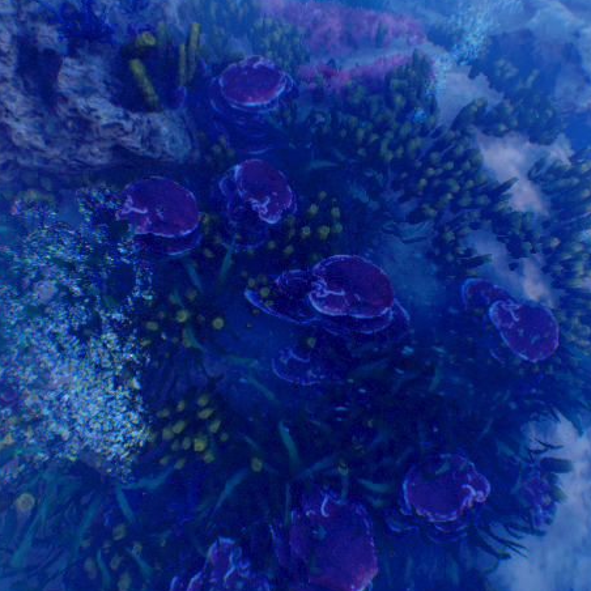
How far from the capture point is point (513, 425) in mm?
5848

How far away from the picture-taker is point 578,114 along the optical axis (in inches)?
338

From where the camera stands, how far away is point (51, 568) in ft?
17.6

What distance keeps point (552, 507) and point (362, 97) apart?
7.11m

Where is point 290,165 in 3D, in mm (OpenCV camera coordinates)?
(-56, -1832, 5686)

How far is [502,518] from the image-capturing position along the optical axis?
5.32 m

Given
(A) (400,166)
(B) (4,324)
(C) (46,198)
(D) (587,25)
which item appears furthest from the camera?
(D) (587,25)

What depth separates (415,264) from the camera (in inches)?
251

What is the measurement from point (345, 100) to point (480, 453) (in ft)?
19.6

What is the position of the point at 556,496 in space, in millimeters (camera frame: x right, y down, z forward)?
(3772, 2856, 6226)

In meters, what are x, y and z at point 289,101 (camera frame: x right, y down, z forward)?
(-0.08, -2.93, 6.02)

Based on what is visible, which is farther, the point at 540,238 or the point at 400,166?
the point at 540,238

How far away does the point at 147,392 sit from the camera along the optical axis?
549 cm

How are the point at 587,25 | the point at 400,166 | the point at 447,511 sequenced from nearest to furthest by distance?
the point at 447,511, the point at 400,166, the point at 587,25

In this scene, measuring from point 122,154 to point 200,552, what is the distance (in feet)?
15.3

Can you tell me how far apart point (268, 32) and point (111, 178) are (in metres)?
5.00

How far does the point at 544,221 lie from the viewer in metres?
7.27

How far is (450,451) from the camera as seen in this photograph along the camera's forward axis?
552 centimetres

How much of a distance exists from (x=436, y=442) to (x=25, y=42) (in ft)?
21.5

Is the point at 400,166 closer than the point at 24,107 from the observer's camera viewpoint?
No

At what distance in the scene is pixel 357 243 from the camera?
596cm

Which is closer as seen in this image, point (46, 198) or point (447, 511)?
point (447, 511)

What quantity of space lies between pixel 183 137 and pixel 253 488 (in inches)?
173
